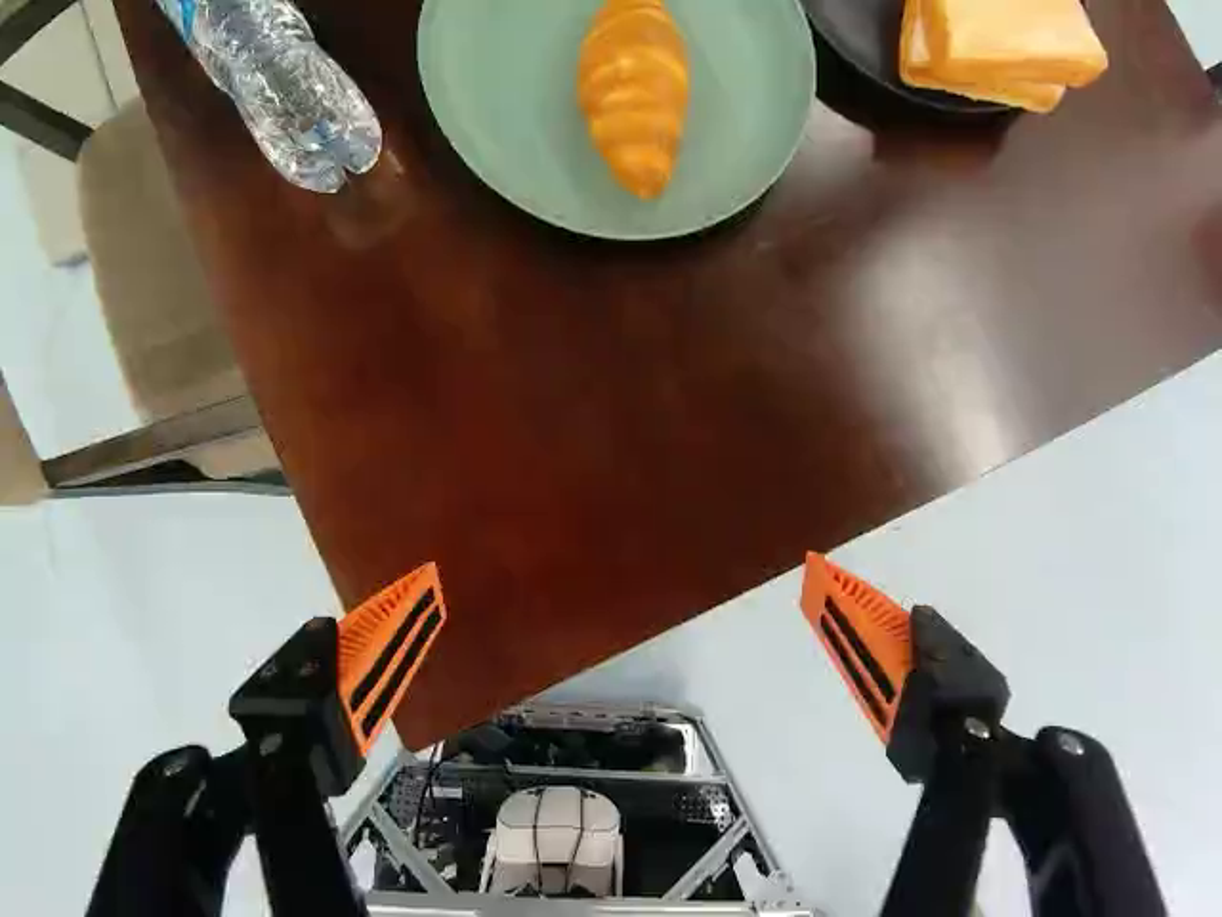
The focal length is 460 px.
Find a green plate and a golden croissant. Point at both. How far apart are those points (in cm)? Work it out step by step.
Green plate: pixel (755, 113), depth: about 30.2 cm
Golden croissant: pixel (636, 98), depth: about 26.1 cm
Offset in the image plane: about 8.4 cm
Depth offset = 30.2 - 26.1 = 4.1 cm
Total distance = sqrt(offset in the image plane^2 + depth offset^2) = sqrt(8.4^2 + 4.1^2) = 9.3 cm
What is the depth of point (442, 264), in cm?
28.7
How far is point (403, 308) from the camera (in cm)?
28.4
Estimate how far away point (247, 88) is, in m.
0.231
